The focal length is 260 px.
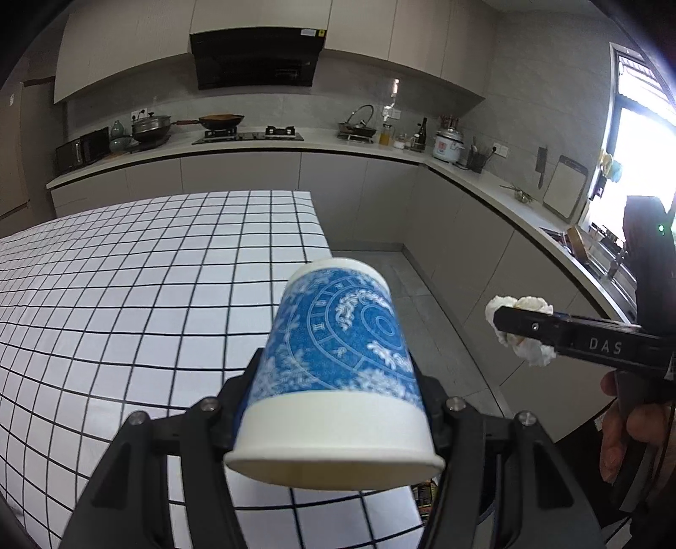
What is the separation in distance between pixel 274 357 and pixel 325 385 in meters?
0.024

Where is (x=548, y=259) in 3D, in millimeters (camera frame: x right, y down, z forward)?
(902, -118, 785)

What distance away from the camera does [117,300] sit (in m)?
0.233

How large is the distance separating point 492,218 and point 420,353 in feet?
2.675

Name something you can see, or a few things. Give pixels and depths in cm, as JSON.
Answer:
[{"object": "blue paper cup", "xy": [338, 359], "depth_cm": 7.3}]

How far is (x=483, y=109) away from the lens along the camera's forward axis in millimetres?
1477

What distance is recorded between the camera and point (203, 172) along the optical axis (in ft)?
4.475

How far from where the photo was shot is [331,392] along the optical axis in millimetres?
64

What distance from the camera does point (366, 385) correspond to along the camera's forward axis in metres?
0.066

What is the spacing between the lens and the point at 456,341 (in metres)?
1.413

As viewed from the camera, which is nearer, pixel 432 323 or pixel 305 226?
pixel 305 226

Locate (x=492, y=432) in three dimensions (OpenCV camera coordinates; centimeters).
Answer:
(5.3, 4.7, 6.3)

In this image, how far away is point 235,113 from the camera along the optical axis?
1.589 m

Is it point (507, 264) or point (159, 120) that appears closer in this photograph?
point (507, 264)

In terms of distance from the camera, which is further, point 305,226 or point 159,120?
point 159,120

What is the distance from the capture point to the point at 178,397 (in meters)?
0.171

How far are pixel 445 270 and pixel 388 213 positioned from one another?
2.054 feet

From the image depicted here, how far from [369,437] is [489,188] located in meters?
1.645
